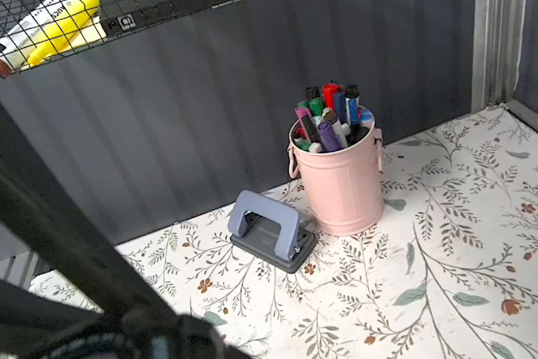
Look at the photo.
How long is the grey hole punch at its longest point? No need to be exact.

~11 centimeters

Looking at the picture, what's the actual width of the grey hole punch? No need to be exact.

~7 centimeters

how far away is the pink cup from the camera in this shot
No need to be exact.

~45 centimeters

